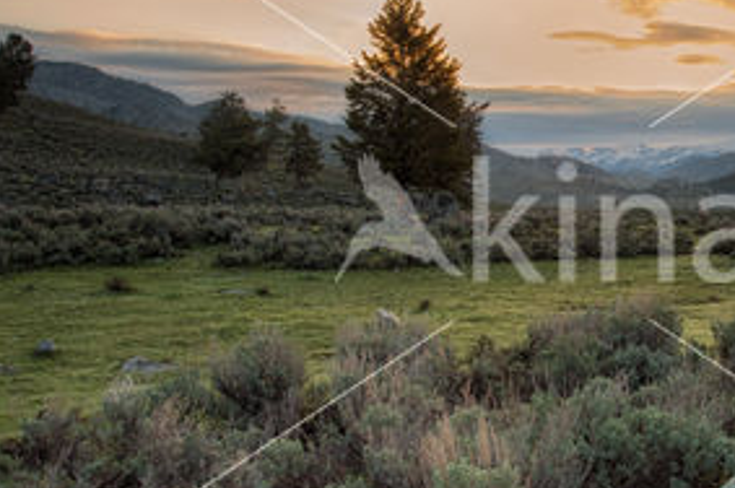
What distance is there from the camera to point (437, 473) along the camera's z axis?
3999mm

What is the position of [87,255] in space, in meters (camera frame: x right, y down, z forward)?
(-6.62, 0.26, 20.02)

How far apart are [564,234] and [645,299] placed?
13530mm

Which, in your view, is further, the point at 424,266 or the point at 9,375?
the point at 424,266

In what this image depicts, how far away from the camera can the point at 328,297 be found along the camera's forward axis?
15709mm

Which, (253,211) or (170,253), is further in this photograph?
(253,211)

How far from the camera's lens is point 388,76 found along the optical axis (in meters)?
36.1

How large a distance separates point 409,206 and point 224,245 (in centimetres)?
1116

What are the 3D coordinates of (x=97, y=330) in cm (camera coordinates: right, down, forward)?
(-410, 139, 1289)

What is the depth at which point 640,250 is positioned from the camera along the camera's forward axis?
21478 mm

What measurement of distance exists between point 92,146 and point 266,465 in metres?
82.4

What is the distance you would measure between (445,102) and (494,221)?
31.5 ft

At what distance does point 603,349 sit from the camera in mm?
8191

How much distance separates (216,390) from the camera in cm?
787

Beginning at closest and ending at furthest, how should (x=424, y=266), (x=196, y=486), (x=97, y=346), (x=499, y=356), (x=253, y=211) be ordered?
(x=196, y=486) → (x=499, y=356) → (x=97, y=346) → (x=424, y=266) → (x=253, y=211)

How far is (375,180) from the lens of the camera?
36783 mm

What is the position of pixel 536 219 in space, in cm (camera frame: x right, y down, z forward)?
(832, -119, 3302)

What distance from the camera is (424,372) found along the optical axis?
25.0 ft

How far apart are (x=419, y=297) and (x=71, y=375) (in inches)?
272

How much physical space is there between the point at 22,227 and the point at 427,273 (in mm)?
11415

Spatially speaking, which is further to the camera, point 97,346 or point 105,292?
point 105,292

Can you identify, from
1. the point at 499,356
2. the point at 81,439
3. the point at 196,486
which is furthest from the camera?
the point at 499,356

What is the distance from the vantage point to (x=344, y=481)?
16.8 ft
